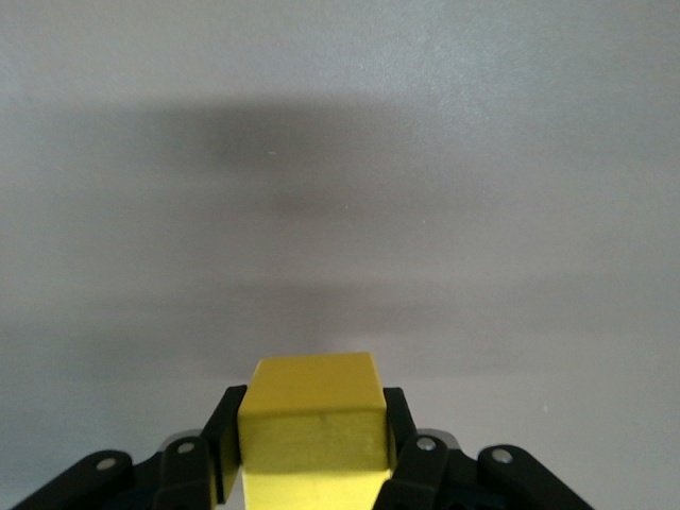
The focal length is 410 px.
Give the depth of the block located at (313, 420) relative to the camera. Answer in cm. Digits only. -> 13.1
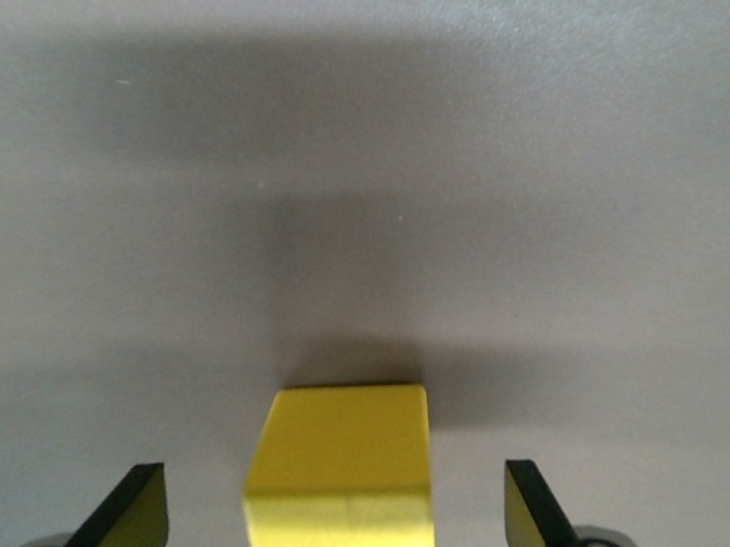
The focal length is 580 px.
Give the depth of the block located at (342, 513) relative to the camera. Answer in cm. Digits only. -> 14.3
